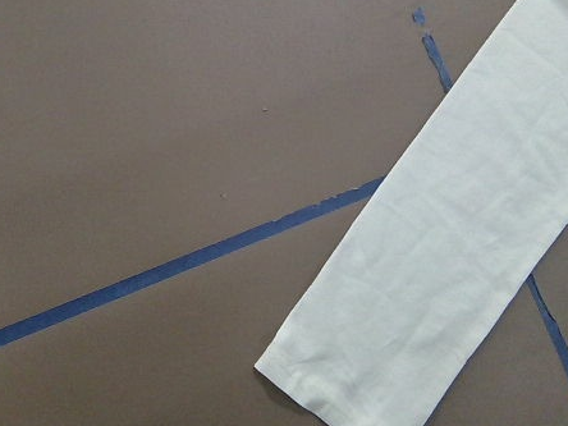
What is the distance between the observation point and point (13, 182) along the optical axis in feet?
1.22

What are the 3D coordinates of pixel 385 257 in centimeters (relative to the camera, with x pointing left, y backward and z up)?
(-7.2, -42.7, -3.2)

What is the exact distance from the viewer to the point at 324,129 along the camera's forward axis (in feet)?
1.42

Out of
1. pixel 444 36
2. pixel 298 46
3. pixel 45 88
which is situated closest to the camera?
pixel 45 88

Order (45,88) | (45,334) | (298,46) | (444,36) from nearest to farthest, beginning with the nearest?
(45,334)
(45,88)
(298,46)
(444,36)

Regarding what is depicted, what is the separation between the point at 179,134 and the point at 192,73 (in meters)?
0.04

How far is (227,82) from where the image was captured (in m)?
0.42

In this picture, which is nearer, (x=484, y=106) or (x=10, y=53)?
(x=10, y=53)

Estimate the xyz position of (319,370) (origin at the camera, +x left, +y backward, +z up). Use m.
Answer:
(-0.024, -0.401, -0.106)

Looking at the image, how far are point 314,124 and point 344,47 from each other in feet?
0.21

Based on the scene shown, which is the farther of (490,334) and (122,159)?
(490,334)

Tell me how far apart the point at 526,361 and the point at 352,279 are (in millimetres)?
147

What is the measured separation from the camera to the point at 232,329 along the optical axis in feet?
1.29

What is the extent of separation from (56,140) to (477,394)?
13.42 inches

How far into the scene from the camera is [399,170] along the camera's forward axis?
0.44 meters

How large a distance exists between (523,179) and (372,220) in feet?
0.42

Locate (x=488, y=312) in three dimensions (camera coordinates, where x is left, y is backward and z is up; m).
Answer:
(-0.148, -0.439, -0.073)

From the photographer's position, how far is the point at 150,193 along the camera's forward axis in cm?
39.4

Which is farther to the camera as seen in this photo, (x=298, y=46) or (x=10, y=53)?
(x=298, y=46)

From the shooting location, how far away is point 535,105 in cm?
48.1

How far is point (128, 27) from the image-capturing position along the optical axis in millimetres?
409

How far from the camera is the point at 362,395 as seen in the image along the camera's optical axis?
404 millimetres

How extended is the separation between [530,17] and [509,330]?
25.1 cm
